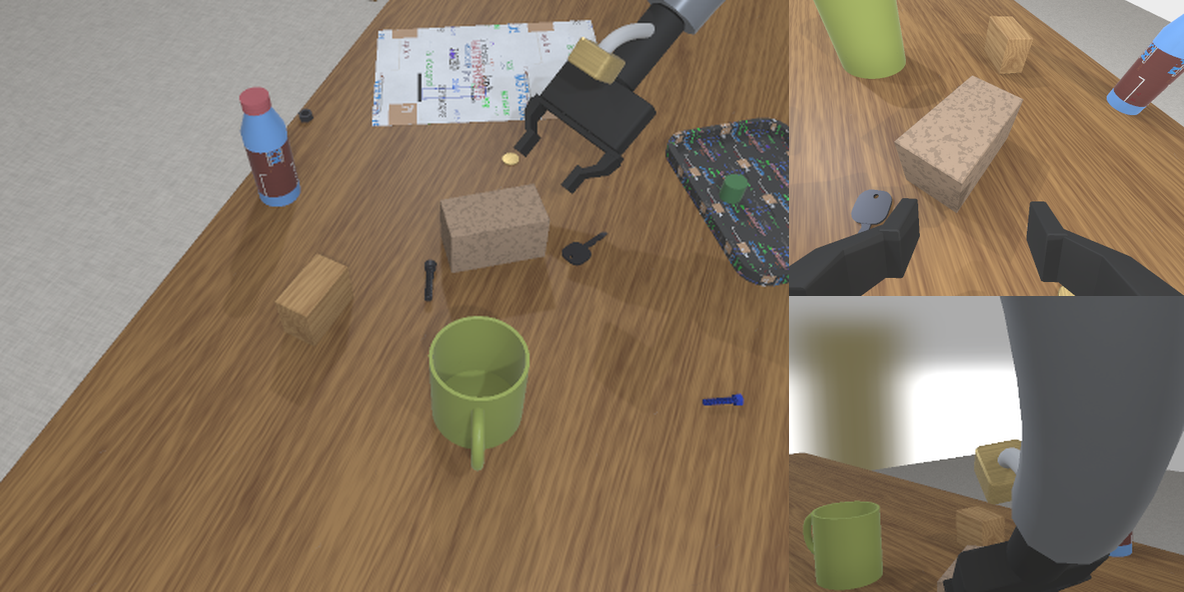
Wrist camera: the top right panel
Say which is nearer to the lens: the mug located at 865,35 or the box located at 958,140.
The nearer one is the box.

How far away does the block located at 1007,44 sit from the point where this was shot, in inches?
Its depth is about 10.0 inches.

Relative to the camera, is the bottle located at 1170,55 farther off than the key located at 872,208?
yes

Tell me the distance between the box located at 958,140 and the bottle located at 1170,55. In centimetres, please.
My estimate is 25.1 centimetres.

